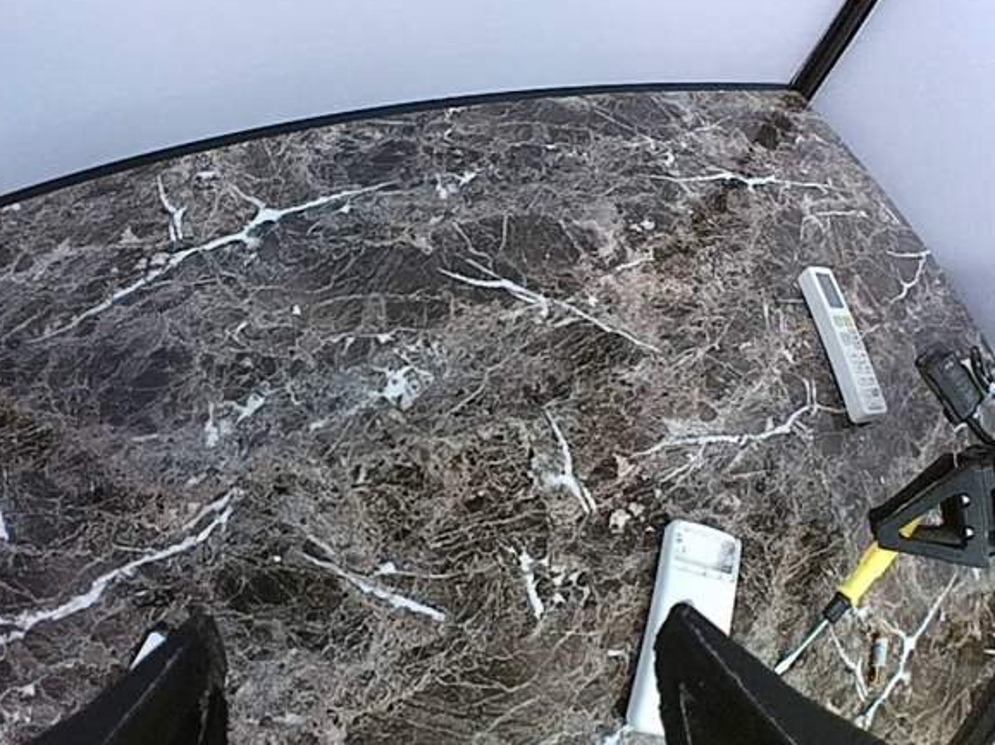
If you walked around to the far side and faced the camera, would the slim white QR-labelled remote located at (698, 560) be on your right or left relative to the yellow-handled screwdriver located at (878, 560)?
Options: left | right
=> right
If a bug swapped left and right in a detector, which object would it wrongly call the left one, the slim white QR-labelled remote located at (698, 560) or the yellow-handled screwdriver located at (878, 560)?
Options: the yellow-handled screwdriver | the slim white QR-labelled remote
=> the yellow-handled screwdriver
